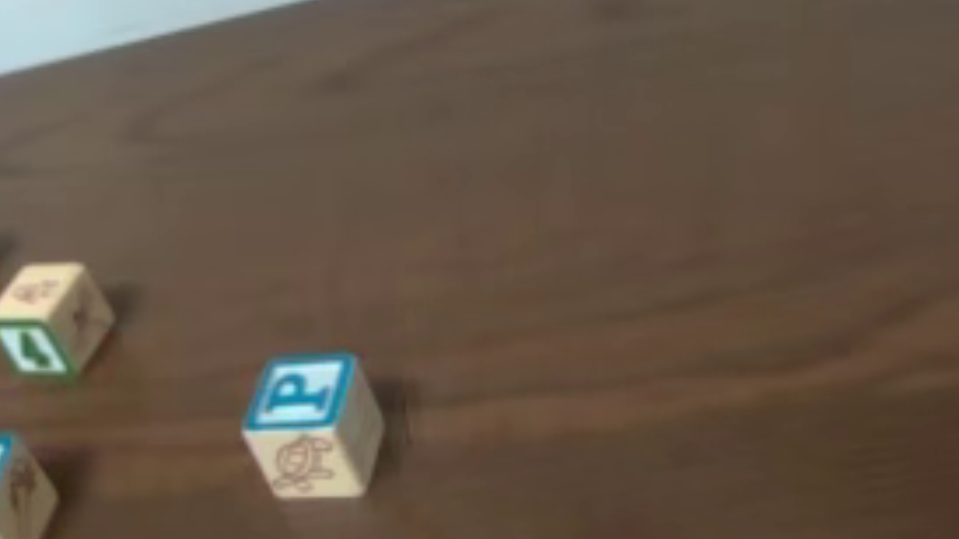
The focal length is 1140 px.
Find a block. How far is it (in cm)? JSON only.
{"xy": [313, 428], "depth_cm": 32.0}
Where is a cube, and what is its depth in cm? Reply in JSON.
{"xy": [47, 316], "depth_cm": 40.5}
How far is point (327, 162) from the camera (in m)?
0.493
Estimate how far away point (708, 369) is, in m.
0.335
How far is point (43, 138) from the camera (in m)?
0.596
